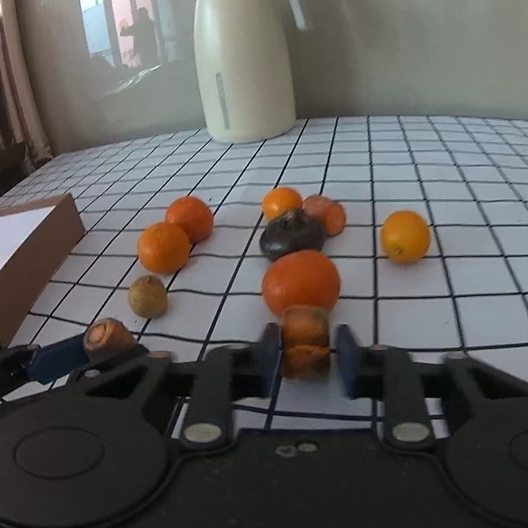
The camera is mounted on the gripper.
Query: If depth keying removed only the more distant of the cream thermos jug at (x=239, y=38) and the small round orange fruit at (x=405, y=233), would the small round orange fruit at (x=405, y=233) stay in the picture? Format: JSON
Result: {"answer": "yes"}
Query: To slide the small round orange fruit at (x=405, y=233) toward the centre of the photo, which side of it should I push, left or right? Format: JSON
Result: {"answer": "right"}
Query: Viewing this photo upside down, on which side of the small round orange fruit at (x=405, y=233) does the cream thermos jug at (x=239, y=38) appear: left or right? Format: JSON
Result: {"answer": "right"}
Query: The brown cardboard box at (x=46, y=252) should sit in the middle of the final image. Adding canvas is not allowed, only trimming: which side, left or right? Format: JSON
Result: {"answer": "right"}
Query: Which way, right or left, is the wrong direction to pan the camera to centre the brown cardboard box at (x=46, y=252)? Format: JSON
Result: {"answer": "right"}
